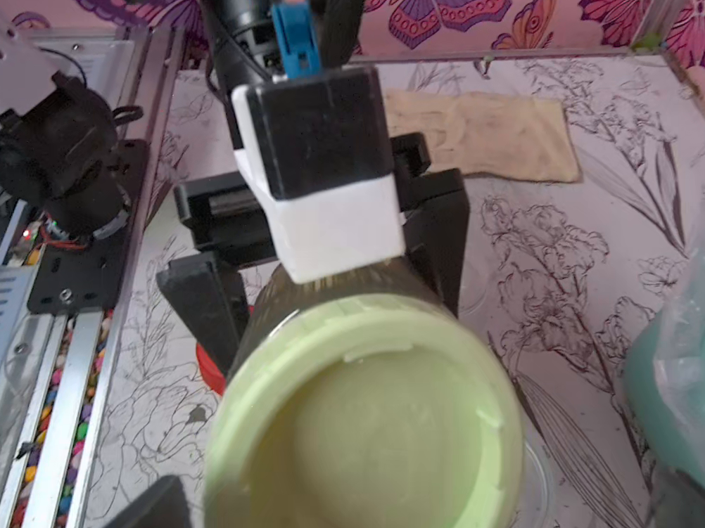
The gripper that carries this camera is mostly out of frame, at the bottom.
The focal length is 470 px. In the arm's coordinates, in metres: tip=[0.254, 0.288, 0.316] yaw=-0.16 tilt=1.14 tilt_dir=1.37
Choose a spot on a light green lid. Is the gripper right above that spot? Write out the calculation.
Light green lid: at (367, 444)
Spot straight below the gripper: (411, 526)
Gap right in the image ≈ -0.012 m
Gap up in the image ≈ 0.014 m
Image right, in the arm's axes = (cos(yaw), sin(yaw)) = (cos(-0.16), sin(-0.16)) = (0.987, -0.159)
Image up, in the arm's axes = (-sin(yaw), cos(yaw)) = (0.159, 0.987)
Move = gap right * image right + gap up * image up = -0.012 * (0.987, -0.159) + 0.014 * (0.159, 0.987) = (-0.010, 0.016) m
New position = tip + move = (0.254, 0.288) + (-0.010, 0.016) = (0.244, 0.304) m
Length of the move = sqrt((-0.010)^2 + 0.016^2) = 0.019 m
Lined up (within 0.02 m)? 0.019 < 0.02, so yes
